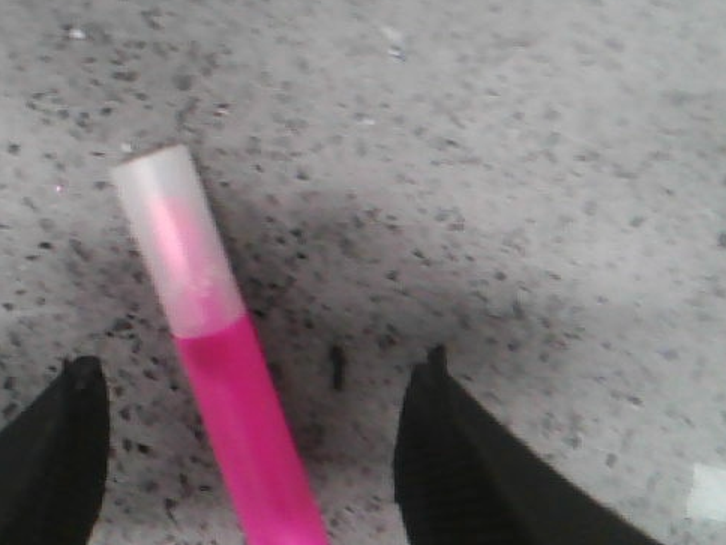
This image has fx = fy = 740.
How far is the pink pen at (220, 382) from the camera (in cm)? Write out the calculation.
True size ≈ 1.4 cm
Edge pixels: (196, 391), (265, 366)
Size in pixels = √((265 - 196)² + (391 - 366)²) = 73 px
Distance from the camera = focal length · true size / size in pixels = 740 · 1.4 / 73 = 14.2 cm
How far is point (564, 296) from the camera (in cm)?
17.1
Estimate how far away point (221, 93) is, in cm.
15.2
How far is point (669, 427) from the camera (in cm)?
17.8
